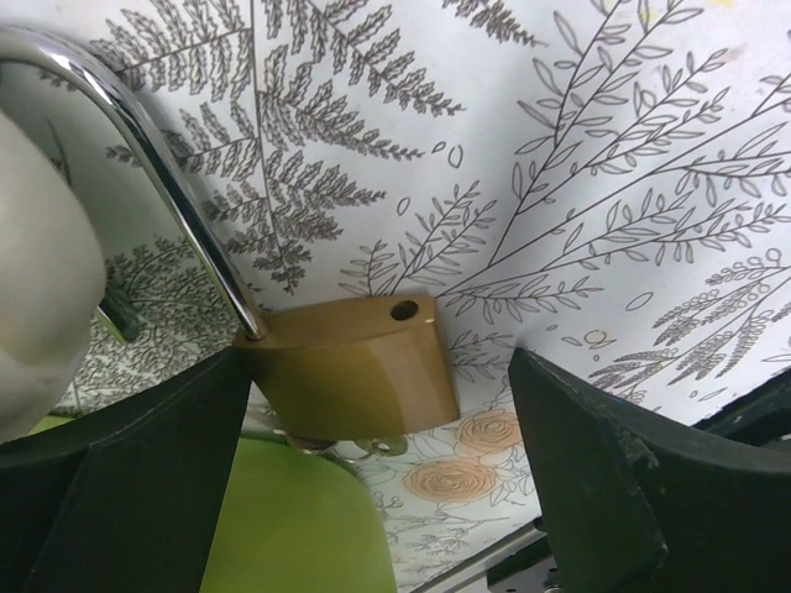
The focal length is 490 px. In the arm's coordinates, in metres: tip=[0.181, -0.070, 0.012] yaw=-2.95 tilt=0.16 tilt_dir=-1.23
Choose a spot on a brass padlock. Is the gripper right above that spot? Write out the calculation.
Brass padlock: at (350, 370)
Going straight down, the gripper lands at: (381, 359)
Offset right in the picture ≈ -0.008 m
Offset up in the picture ≈ 0.014 m, after correcting for the viewing angle (in raw pixels, the point is below the landing spot)
Picture right, in the arm's axes = (cos(yaw), sin(yaw)) = (cos(-2.95), sin(-2.95)) = (-0.982, -0.190)
Picture up, in the arm's axes = (-sin(yaw), cos(yaw)) = (0.190, -0.982)
Move = offset right × picture right + offset up × picture up = -0.008 × (-0.982, -0.190) + 0.014 × (0.190, -0.982) = (0.011, -0.012) m
New position = tip + move = (0.181, -0.070) + (0.011, -0.012) = (0.192, -0.082) m
Length of the move = √(0.011² + (-0.012)²) = 0.016 m
Lined up (within 0.02 m)? 0.016 < 0.02, so yes
